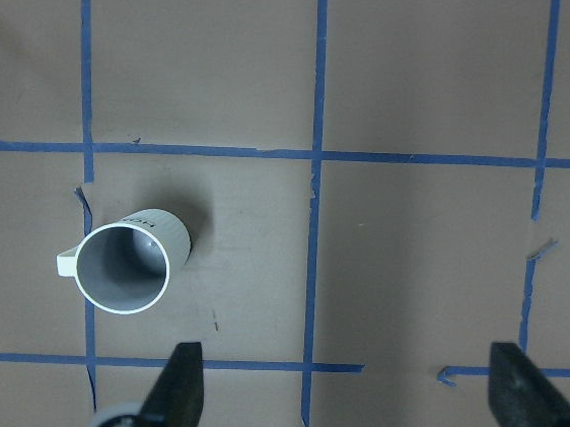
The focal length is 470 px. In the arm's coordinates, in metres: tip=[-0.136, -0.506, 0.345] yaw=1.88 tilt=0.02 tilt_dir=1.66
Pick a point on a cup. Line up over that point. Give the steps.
Cup: pixel (122, 264)
Spot straight below the gripper: (312, 203)
Gap right in the picture: about -0.203 m
Gap up in the picture: about -0.060 m
Picture right, in the arm's axes = (cos(yaw), sin(yaw)) = (cos(1.88), sin(1.88)) = (-0.304, 0.953)
Picture up, in the arm's axes = (-sin(yaw), cos(yaw)) = (-0.953, -0.304)
Move = gap right * picture right + gap up * picture up = -0.203 * (-0.304, 0.953) + (-0.060) * (-0.953, -0.304) = (0.119, -0.175) m
Goal = tip + move = (-0.136, -0.506) + (0.119, -0.175) = (-0.017, -0.681) m
Length of the move = sqrt(0.119^2 + (-0.175)^2) = 0.212 m
Lined up already (within 0.02 m)? 0.212 >= 0.02, so no
